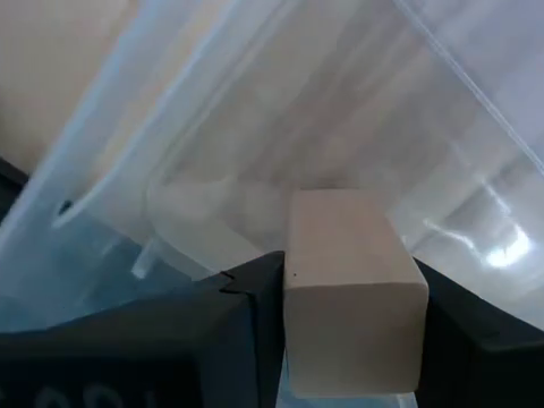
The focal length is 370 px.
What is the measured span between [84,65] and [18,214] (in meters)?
0.056

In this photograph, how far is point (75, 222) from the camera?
145 mm

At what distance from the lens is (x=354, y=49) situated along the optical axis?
120 mm

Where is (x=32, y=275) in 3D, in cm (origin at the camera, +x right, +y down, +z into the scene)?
(-9.3, 2.8, 15.1)

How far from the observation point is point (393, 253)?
0.085 m

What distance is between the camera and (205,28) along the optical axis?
0.385ft

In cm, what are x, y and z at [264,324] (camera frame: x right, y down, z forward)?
(-0.1, 2.3, 7.1)

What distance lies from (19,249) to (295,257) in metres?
0.114

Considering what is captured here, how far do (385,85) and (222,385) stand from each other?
10.9 cm

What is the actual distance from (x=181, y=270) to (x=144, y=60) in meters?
0.080

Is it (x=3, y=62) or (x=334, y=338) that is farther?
(x=3, y=62)

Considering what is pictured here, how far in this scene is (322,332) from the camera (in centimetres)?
7.7

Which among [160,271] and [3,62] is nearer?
[3,62]

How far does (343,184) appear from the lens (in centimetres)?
14.0

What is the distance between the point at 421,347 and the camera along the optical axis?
0.252 feet

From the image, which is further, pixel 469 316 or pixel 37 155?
pixel 37 155

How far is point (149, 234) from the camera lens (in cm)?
14.7

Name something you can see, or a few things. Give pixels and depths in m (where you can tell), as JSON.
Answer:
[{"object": "clear bin", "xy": [278, 147]}, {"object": "tan wooden block", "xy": [347, 255], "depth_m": 0.086}]
